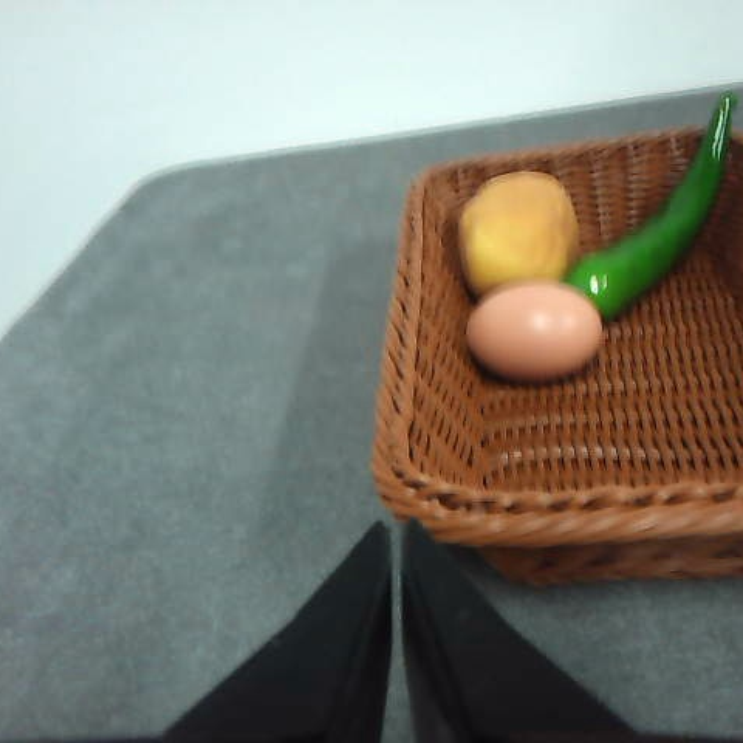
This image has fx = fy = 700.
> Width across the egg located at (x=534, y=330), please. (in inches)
About 2.3 in
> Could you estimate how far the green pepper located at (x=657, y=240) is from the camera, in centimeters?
About 35.6 cm
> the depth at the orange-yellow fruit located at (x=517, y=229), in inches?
About 13.5 in
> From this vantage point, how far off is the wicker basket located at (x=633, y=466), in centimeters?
About 27.5 cm
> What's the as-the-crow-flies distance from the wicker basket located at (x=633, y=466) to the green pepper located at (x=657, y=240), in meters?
About 0.137 m
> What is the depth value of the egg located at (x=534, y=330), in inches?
About 11.9 in
